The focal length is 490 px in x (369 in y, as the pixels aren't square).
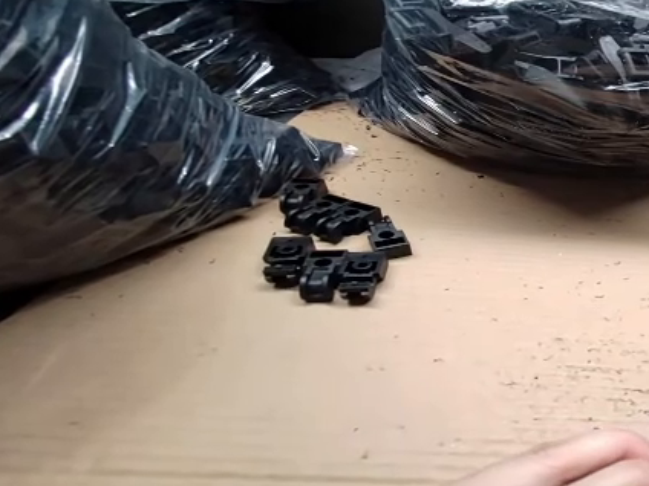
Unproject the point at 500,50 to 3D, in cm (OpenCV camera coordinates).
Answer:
(7.6, -12.8, 23.8)

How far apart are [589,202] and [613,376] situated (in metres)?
0.18

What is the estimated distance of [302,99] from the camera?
0.49 m

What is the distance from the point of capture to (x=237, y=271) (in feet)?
1.05

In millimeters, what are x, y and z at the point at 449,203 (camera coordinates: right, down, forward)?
(73, -36, 341)

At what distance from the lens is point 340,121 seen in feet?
1.55

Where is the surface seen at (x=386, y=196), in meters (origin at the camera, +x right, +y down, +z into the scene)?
(0.036, -0.042, 0.363)

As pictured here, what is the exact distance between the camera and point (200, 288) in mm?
316

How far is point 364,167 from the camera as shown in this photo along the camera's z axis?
15.72 inches

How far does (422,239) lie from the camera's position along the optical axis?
1.033 feet

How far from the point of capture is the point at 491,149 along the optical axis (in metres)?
0.33

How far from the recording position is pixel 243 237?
345 mm

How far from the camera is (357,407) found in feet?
0.74

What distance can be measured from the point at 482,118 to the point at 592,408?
0.772 ft

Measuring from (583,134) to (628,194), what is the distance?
0.327ft
